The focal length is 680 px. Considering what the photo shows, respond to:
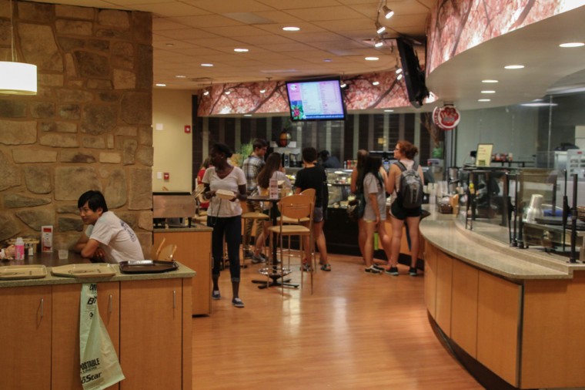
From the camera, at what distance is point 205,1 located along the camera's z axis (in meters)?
5.79

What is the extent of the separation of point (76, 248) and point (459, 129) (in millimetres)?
8922

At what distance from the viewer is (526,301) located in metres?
4.14

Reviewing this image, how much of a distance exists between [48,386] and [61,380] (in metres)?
0.07

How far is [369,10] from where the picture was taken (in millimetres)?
6070

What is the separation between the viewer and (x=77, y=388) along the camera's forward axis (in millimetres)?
3777

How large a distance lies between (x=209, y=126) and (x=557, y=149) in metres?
6.76

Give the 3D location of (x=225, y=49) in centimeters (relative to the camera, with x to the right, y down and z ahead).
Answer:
(-84, -181, 852)

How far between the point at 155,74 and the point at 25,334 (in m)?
8.19

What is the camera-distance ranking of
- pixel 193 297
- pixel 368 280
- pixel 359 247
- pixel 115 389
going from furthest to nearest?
pixel 359 247
pixel 368 280
pixel 193 297
pixel 115 389

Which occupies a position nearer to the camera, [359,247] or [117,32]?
[117,32]

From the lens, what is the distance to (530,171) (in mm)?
4777

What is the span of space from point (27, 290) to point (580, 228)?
3335mm

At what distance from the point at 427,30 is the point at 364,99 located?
4541mm

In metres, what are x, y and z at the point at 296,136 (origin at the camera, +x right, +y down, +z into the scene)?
(0.08, -1.12, 13.16)

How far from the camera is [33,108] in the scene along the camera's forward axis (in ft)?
18.6

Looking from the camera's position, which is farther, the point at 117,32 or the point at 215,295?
the point at 215,295

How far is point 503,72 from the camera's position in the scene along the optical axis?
239 inches

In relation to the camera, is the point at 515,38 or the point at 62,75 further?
the point at 62,75

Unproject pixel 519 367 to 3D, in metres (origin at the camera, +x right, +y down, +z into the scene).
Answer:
(1.38, 1.04, 4.14)

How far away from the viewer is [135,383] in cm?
390

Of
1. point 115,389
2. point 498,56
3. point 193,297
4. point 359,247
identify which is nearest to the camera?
point 115,389

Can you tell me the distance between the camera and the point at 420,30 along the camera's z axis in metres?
7.18
